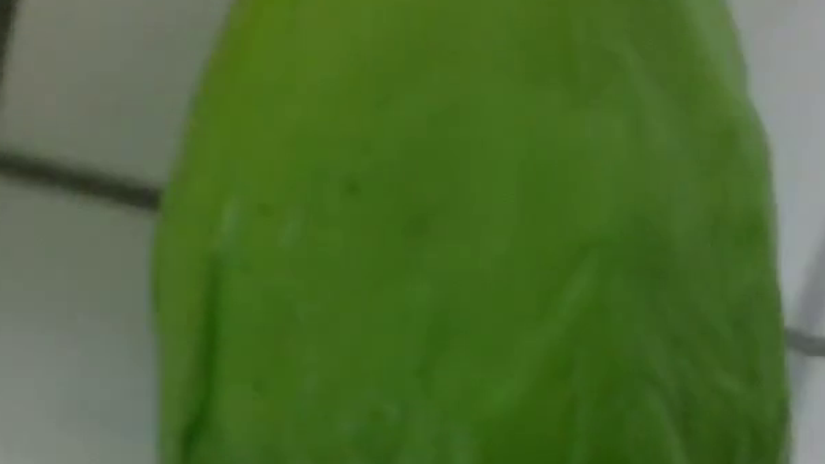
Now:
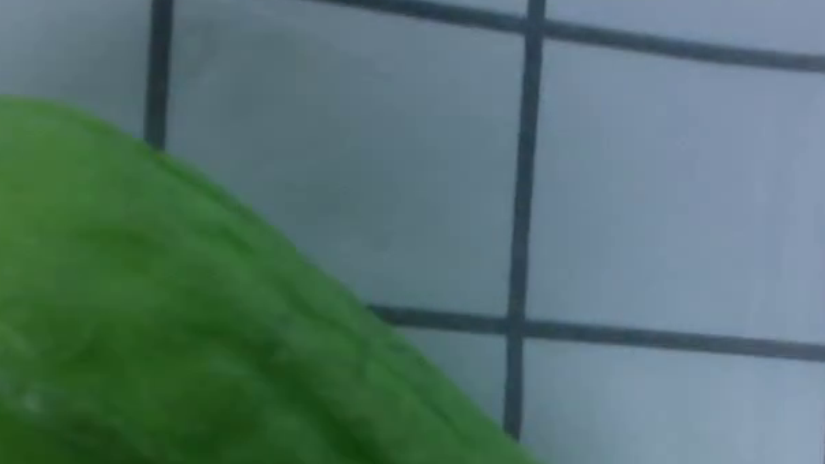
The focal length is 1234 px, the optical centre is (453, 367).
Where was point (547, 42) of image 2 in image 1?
out of view
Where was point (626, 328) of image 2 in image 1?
out of view
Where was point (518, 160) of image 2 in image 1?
out of view
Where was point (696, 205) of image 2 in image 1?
out of view
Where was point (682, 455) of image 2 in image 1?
out of view
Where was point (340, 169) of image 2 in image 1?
out of view
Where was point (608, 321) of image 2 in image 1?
out of view
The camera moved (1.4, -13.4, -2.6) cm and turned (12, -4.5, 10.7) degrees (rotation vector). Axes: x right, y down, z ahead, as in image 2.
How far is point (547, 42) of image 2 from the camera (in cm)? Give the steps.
In image 1: out of view, so can't triangulate
Depth ~ 21.5 cm
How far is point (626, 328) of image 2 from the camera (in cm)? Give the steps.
In image 1: out of view, so can't triangulate
Depth ~ 22.0 cm
